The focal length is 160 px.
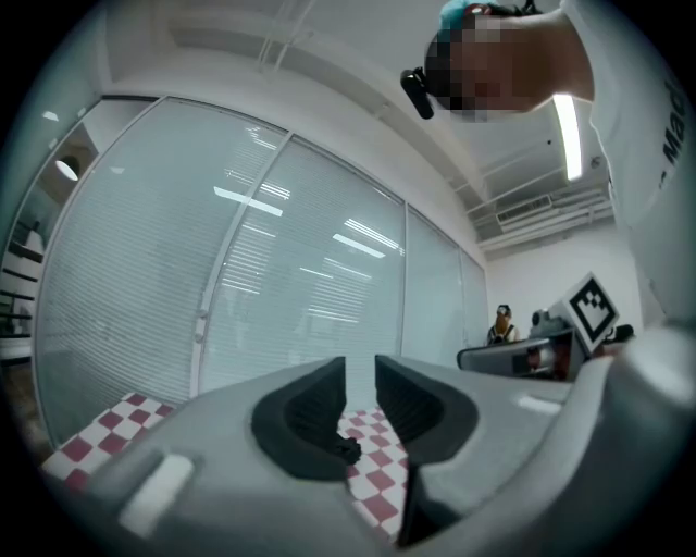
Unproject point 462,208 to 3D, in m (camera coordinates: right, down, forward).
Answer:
(2.099, -1.300, 2.589)

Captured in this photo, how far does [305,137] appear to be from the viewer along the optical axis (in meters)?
1.001

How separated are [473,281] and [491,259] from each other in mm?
1161

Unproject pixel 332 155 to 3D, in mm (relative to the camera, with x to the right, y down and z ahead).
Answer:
(-145, -978, 1125)

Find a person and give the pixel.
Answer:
(501, 322)

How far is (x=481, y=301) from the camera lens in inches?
89.01

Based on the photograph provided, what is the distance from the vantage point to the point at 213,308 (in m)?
0.581

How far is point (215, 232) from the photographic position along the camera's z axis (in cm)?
62.9

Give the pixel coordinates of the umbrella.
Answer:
[348,448]

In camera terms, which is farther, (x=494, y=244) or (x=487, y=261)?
(x=487, y=261)

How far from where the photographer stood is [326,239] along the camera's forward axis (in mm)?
962

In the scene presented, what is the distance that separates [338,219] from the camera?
1041mm

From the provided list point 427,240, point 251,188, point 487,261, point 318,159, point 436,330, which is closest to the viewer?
point 251,188

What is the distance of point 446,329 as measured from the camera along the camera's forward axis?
151.2 centimetres

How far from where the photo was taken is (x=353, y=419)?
0.743 m

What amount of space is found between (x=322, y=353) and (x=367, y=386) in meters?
0.388

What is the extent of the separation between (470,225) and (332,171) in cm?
284.7

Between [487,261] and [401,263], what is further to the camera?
[487,261]

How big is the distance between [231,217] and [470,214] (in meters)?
3.741
